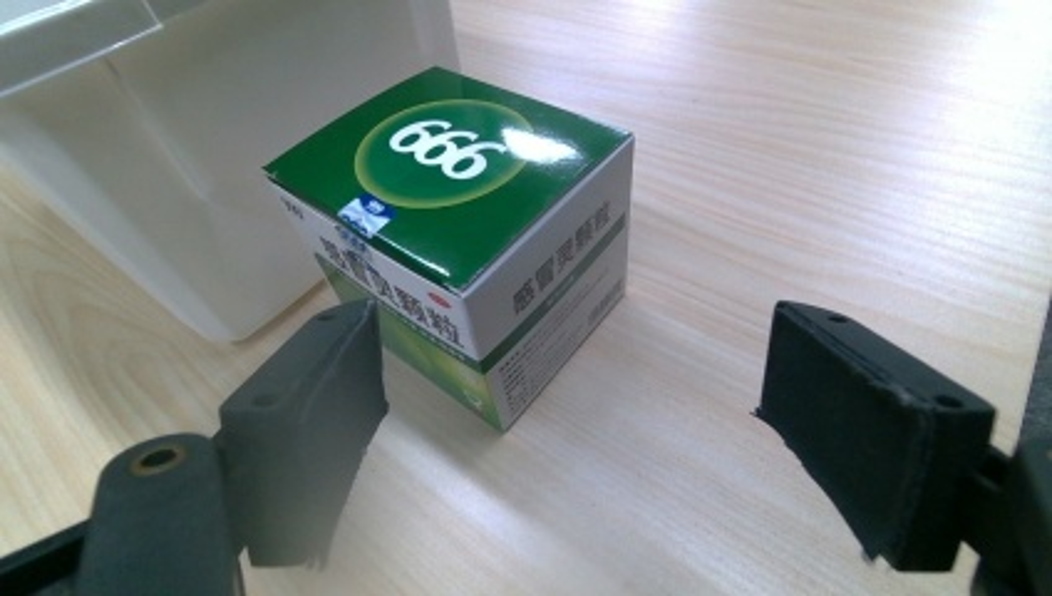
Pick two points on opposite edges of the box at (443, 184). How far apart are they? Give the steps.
True size ~ 11.4 cm
Edges: (354, 108), (602, 322)
Size in pixels = sqrt((602 - 354)**2 + (322 - 108)**2) = 328 px
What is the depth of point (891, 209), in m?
0.228
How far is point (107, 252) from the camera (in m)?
0.173
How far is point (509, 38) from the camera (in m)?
0.365
